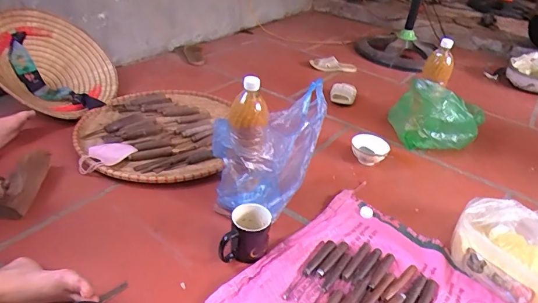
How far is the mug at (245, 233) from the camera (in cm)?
79.9
